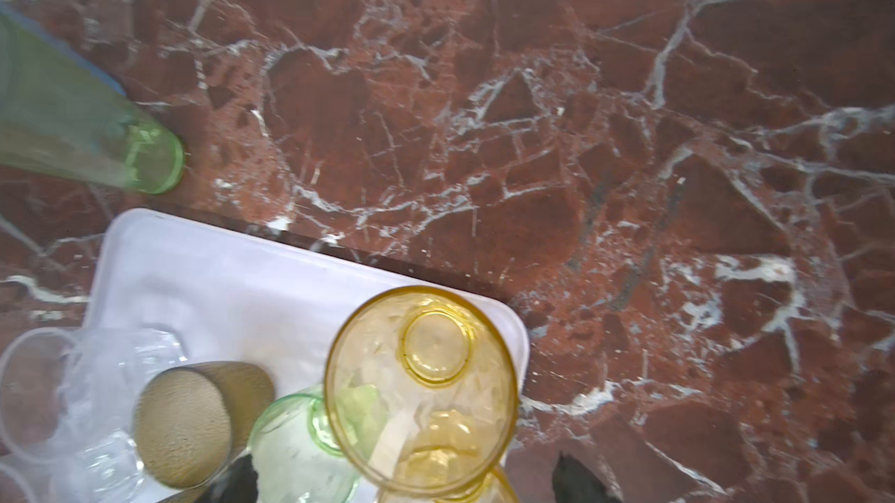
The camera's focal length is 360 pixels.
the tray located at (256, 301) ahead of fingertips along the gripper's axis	208 mm
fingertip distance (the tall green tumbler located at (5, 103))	280 mm
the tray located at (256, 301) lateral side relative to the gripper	Left
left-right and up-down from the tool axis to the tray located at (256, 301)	Left: 130 mm; down: 77 mm
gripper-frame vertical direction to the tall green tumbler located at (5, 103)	Up
